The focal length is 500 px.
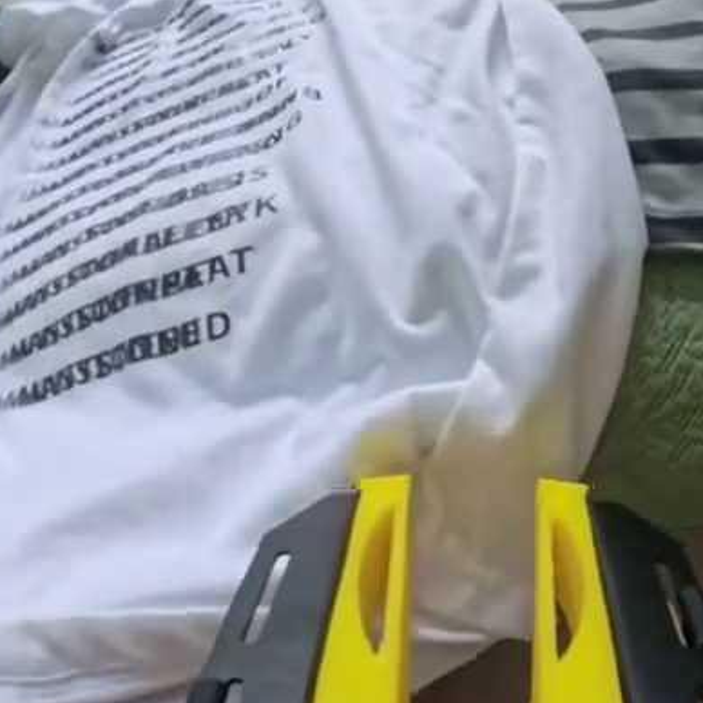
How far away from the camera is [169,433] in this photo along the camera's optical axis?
212 millimetres

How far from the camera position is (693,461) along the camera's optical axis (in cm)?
17.7

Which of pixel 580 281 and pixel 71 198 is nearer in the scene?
pixel 580 281

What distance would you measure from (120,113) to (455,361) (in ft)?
1.083

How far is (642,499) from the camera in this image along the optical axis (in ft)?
0.617

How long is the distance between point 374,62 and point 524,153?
13.1cm

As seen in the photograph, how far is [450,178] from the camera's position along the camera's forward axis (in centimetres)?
21.3

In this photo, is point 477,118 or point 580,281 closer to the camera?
point 580,281

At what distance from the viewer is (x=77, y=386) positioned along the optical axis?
24.4 cm

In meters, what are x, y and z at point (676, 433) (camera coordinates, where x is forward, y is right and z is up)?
(0.177, 0.133, -0.028)

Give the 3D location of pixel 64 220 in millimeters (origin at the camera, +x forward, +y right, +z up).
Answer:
(306, -183, 91)

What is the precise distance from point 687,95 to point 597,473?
0.173 m

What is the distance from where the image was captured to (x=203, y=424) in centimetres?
21.0

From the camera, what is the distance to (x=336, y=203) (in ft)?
0.755

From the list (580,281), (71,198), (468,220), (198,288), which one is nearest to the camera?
(580,281)

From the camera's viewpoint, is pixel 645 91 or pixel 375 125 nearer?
pixel 645 91

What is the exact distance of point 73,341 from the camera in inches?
9.94

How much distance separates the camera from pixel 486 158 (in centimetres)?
20.9

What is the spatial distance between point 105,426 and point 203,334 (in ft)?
0.211

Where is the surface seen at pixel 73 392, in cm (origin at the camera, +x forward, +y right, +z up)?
(24.4, -14.1, -1.2)

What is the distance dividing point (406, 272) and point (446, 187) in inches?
1.66

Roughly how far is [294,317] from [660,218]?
153 mm

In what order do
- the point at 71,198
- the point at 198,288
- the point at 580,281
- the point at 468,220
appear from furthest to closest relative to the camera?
1. the point at 71,198
2. the point at 198,288
3. the point at 468,220
4. the point at 580,281
